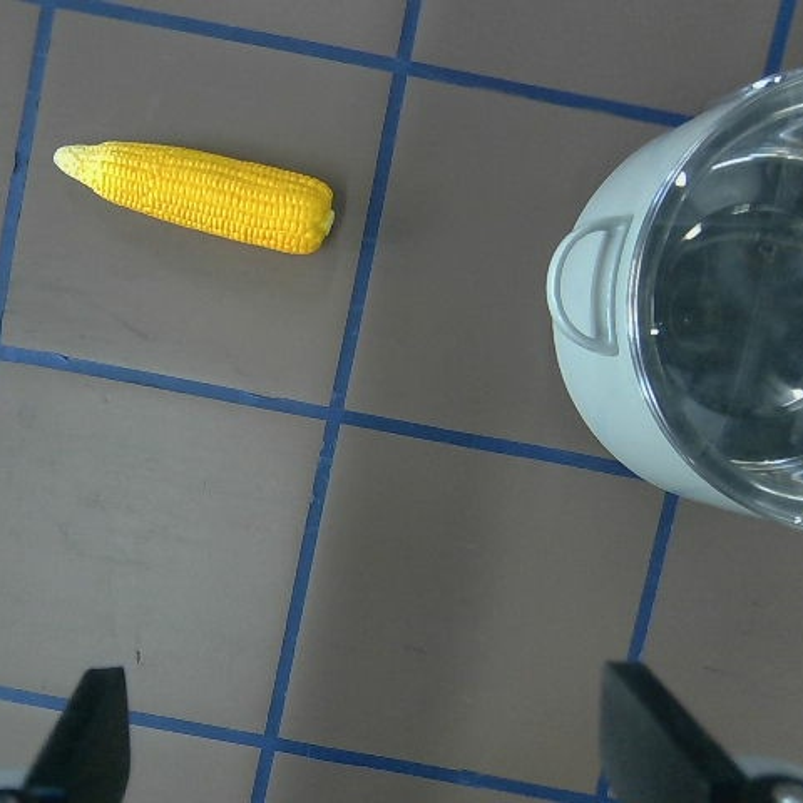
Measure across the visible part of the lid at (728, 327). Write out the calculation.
Physical size ≈ 19.5 cm
Opposite edges: (728, 112), (728, 496)
Apparent size = 496 - 112 = 384 px
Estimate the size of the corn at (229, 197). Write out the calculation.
Physical size ≈ 18.4 cm
Opposite edges: (56, 154), (332, 223)
Apparent size = √((332 - 56)² + (223 - 154)²) = 284 px
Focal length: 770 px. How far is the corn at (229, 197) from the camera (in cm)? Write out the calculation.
Distance = focal length · physical size / apparent size = 770 · 18.4 / 284 = 49.9 cm
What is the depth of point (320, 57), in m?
0.519
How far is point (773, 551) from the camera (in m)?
0.537
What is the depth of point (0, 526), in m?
0.540
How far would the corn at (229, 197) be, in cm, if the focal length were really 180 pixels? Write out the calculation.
Distance = focal length · physical size / apparent size = 180 · 18.4 / 284 = 11.7 cm
